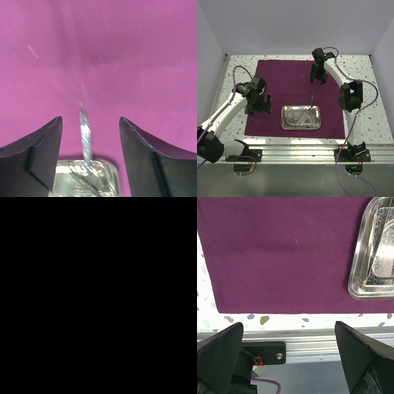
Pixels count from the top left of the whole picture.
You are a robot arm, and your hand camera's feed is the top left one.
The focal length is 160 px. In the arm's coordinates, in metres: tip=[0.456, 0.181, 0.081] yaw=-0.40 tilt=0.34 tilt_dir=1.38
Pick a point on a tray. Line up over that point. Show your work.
Tray: at (68, 172)
Going straight down, the gripper lands at: (94, 88)
Gap right in the picture ≈ -0.051 m
Gap up in the picture ≈ -0.192 m
Picture right, in the arm's axes = (cos(yaw), sin(yaw)) = (cos(-0.40), sin(-0.40)) = (0.921, -0.389)
Picture up, in the arm's axes = (-sin(yaw), cos(yaw)) = (0.389, 0.921)
Move = gap right × picture right + gap up × picture up = -0.051 × (0.921, -0.389) + (-0.192) × (0.389, 0.921) = (-0.122, -0.157) m
New position = tip + move = (0.456, 0.181) + (-0.122, -0.157) = (0.334, 0.024) m
Length of the move = √((-0.122)² + (-0.157)²) = 0.199 m
Lined up to begin with (within 0.02 m)? 0.199 ≥ 0.02, so no
